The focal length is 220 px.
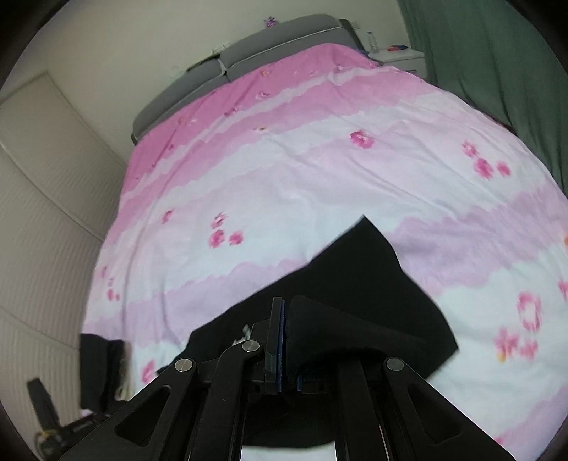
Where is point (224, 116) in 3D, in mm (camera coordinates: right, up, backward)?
(-288, 581, -848)

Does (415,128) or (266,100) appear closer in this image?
(415,128)

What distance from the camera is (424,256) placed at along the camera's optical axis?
28.6 centimetres

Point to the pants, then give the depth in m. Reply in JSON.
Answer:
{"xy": [355, 291], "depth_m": 0.298}

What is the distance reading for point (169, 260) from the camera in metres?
0.497

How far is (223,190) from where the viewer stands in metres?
0.535

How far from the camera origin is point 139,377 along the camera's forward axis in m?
0.379

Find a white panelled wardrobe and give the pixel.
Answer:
(46, 213)

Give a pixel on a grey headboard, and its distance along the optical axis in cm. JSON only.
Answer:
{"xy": [249, 60], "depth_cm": 106.3}

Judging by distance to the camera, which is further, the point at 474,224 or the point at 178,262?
the point at 178,262

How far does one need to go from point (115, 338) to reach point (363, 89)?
3.778 feet

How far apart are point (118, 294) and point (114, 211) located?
141.9 cm

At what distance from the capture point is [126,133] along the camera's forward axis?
1.482 metres

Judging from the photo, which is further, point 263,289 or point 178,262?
point 178,262

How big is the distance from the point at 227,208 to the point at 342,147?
0.973ft

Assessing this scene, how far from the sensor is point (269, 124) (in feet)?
2.042

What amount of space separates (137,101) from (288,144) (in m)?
1.820

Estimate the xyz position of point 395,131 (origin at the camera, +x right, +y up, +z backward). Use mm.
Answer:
(245, 256, -406)

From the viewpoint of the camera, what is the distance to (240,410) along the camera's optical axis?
4.8 cm

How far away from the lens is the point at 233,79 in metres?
1.135
